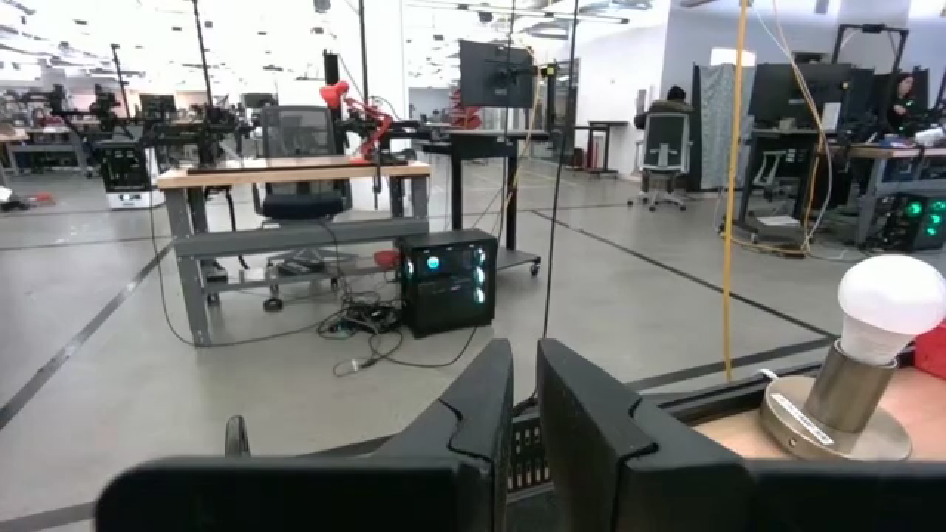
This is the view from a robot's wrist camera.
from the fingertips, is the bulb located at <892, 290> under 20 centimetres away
No

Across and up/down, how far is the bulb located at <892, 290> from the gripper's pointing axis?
26.4 centimetres to the right, 6.4 centimetres down

